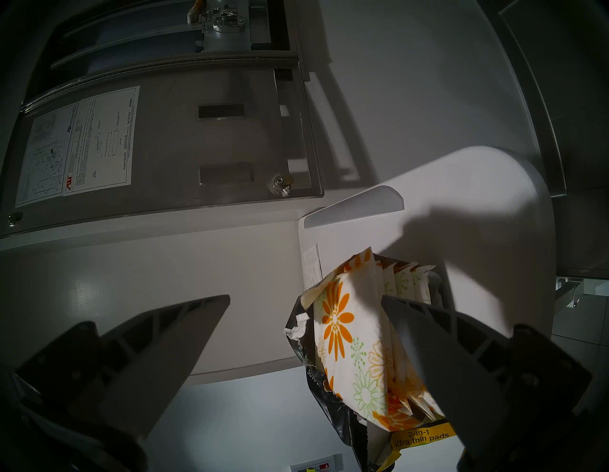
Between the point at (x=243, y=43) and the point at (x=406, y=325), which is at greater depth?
Out of the point at (x=243, y=43) and the point at (x=406, y=325), the one further from the camera is the point at (x=243, y=43).
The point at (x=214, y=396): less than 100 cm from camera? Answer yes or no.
no
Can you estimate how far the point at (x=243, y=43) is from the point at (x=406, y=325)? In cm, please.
The 3D distance between the point at (x=406, y=325) and the point at (x=243, y=43) comes to 57.1 cm.
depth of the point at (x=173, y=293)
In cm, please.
The camera sees the point at (x=173, y=293) at a depth of 65.9 cm.
